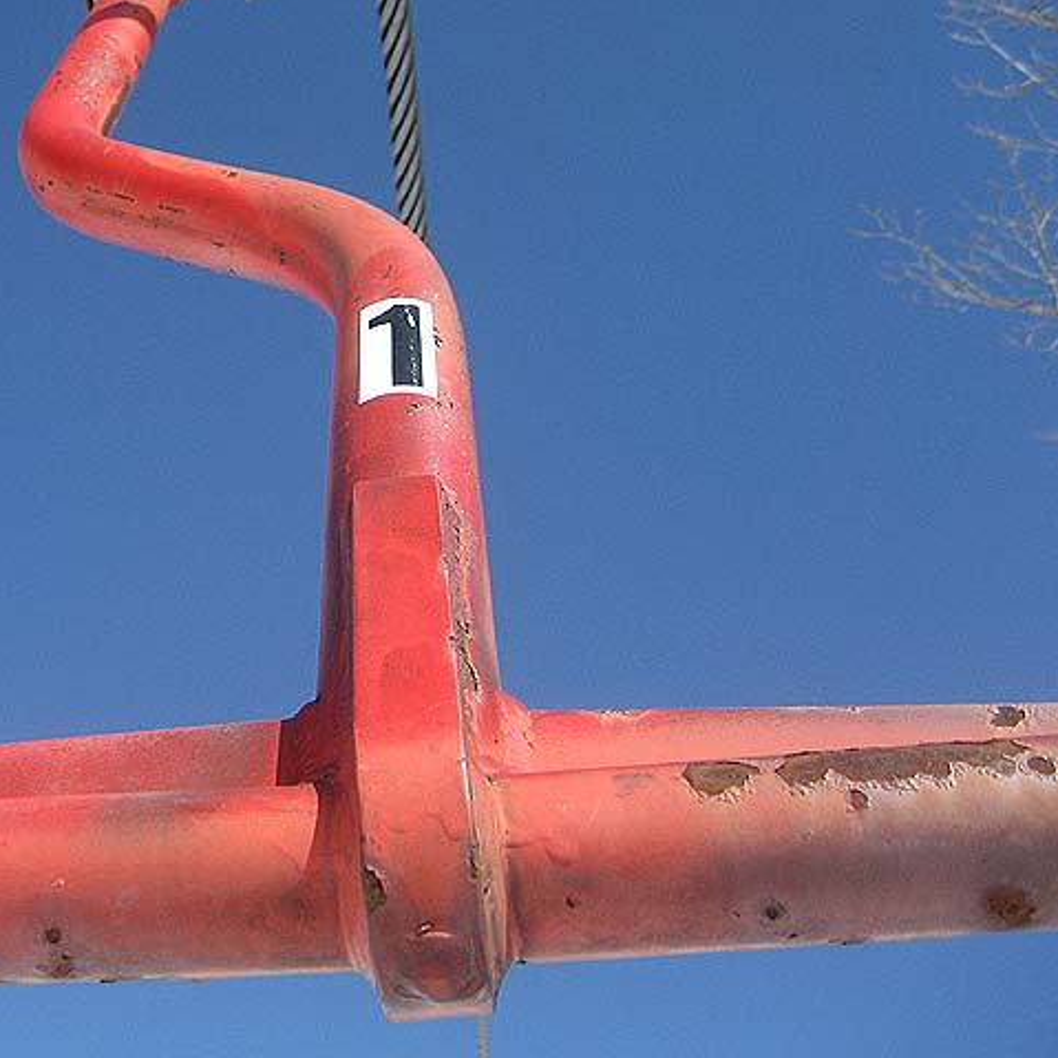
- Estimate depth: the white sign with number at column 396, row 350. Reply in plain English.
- The range from the camera to the white sign with number at column 396, row 350 is 105 centimeters.
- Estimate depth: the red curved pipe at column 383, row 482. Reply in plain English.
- The range from the camera to the red curved pipe at column 383, row 482 is 83 centimeters.
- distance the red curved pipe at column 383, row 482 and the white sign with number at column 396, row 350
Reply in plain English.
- Measured point to point, the red curved pipe at column 383, row 482 and the white sign with number at column 396, row 350 are 23 centimeters apart.
